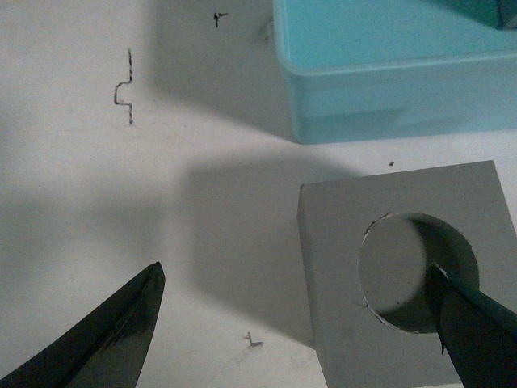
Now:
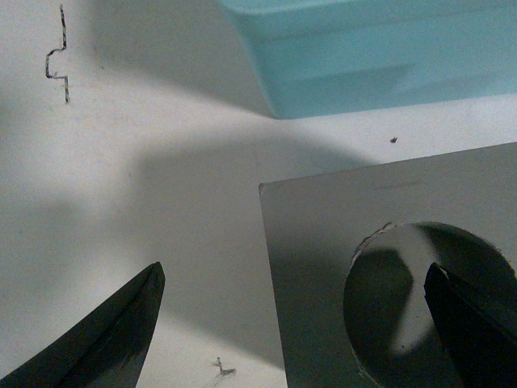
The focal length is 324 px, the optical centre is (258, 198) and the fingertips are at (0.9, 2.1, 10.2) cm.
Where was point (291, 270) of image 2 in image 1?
[321, 242]
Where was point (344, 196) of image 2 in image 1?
[358, 194]
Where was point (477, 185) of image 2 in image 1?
[448, 189]
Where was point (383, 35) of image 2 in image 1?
[388, 89]
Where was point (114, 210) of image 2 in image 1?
[165, 211]
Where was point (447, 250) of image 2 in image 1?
[428, 233]
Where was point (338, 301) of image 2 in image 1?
[354, 264]
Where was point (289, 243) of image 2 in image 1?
[320, 224]
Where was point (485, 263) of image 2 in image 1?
[452, 241]
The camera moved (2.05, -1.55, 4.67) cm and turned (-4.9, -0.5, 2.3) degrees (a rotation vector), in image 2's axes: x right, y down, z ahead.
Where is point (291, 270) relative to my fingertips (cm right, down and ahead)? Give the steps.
In image 1: (321, 242)
Lens distortion: small
Corrected for the turn = (321, 242) rotated by (4.9, 0.5, -2.3) degrees = (325, 211)
Disparity in y = 211 - 270 = -59 px
Pixels from centre = 211 - 198 = 13 px
Depth = (focal length × move down - pixels from centre × move ahead) / disparity = (324 × (-1.55) - 13 × 4.67) / (-59) = (-502.2 - 60.71) / (-59) = -562.91 / (-59) = 9.5 cm
Right of the camera = (x - centre x) × depth / focal length = (291 - 258) × 9.5 / 324 = 1.0 cm
Down from the camera = (y - centre y) × depth / focal length = (270 - 198) × 9.5 / 324 = 2.1 cm
Offset = (right, down, depth) - fingertips = (1.0, 2.1, 9.5) - (0.9, 2.1, 10.2) = (0.1, 0.0, -0.7) cm
Between the fingers? yes
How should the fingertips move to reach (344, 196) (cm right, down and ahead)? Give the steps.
In image 1: (358, 194)
Lens distortion: small
Corrected for the turn = (358, 194) rotated by (4.9, 0.5, -2.3) degrees = (361, 162)
Disparity in y = 162 - 196 = -34 px
Pixels from centre = 162 - 198 = -36 px
Depth = (focal length × move down - pixels from centre × move ahead) / disparity = (324 × (-1.55) - (-36) × 4.67) / (-34) = (-502.2 - (-168.12)) / (-34) = -334.08 / (-34) = 9.8 cm
Right of the camera = (x - centre x) × depth / focal length = (344 - 258) × 9.8 / 324 = 2.6 cm
Down from the camera = (y - centre y) × depth / focal length = (196 - 198) × 9.8 / 324 = -0.1 cm
Offset = (right, down, depth) - fingertips = (2.6, -0.1, 9.8) - (0.9, 2.1, 10.2) = (1.7, -2.2, -0.4) cm
Between the fingers? no
